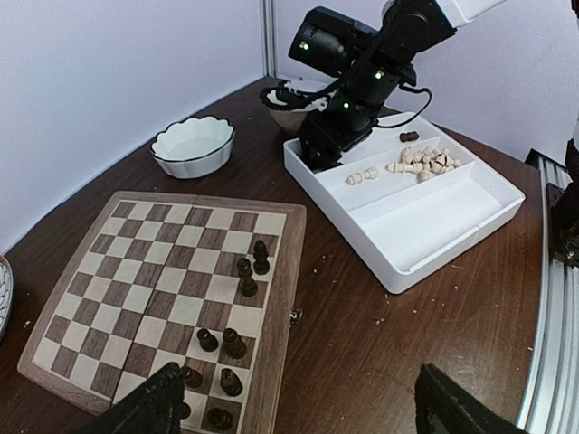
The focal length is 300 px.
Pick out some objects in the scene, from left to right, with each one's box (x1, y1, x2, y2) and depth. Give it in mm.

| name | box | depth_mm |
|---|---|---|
| wooden chessboard | [18, 192, 306, 433] | 296 |
| white scalloped bowl | [151, 117, 235, 179] | 498 |
| dark brown chess piece | [197, 328, 219, 353] | 244 |
| dark brown chess piece | [206, 408, 233, 430] | 203 |
| dark brown chess piece | [220, 368, 243, 397] | 210 |
| dark brown chess piece | [223, 328, 247, 359] | 238 |
| dark brown chess piece | [237, 258, 258, 297] | 282 |
| dark brown chess piece | [253, 240, 271, 276] | 305 |
| white divided tray | [284, 118, 525, 294] | 374 |
| dark brown chess piece | [399, 132, 420, 143] | 511 |

